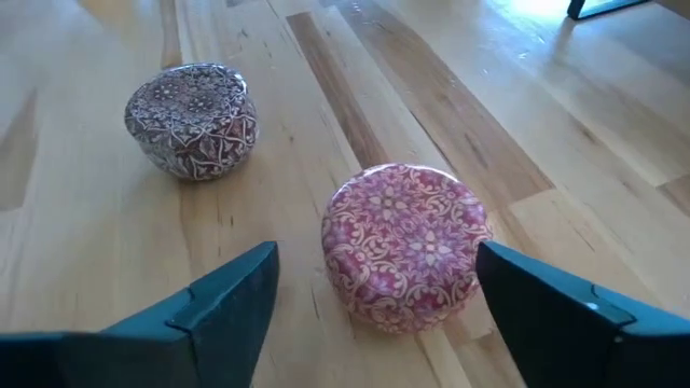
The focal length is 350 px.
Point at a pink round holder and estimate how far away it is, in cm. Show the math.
Position in the image: (403, 226)
Edge pixels: (379, 327), (424, 167)
Size in the image = √((424 − 379)² + (327 − 167)²) = 166 px
Real size ≈ 6.4 cm
Distance from the camera = focal length × real size ÷ size in the image = 350 × 6.4 ÷ 166 = 13.5 cm
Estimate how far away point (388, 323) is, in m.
0.122
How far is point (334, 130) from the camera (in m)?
0.214
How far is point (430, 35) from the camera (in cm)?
26.8
